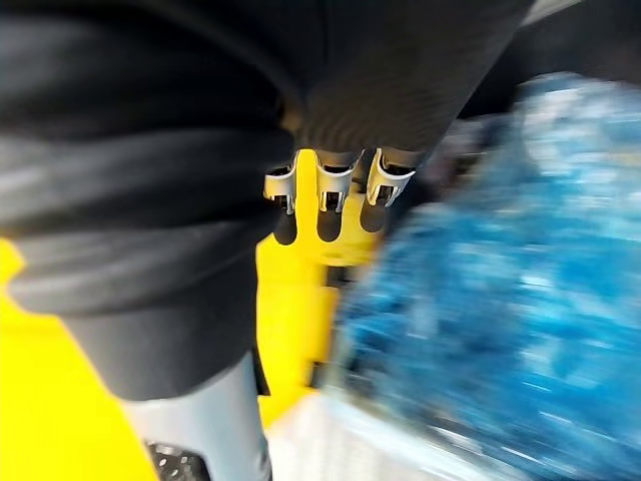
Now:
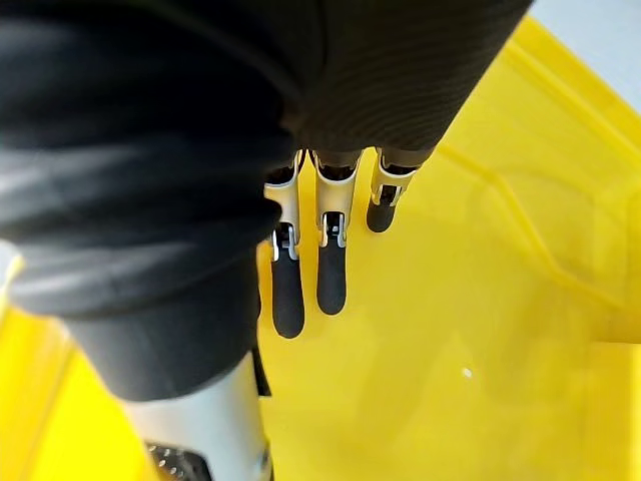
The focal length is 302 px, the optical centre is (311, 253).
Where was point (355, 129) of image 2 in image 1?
on the gripper
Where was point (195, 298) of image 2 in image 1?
on the gripper
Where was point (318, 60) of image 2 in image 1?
on the gripper
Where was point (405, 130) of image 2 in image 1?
on the gripper
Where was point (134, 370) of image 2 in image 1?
on the gripper
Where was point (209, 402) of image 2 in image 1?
on the gripper
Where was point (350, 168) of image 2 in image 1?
on the gripper
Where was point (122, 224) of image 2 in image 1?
on the gripper
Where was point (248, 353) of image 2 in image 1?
on the gripper
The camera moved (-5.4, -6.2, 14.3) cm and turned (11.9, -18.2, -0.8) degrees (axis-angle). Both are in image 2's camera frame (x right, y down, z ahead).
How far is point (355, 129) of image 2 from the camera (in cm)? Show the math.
Match in image 1: it moves with the camera, so can't triangulate
Depth ≈ 7.6 cm
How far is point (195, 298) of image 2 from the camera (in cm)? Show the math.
Match in image 1: it moves with the camera, so can't triangulate
Depth ≈ 5.6 cm
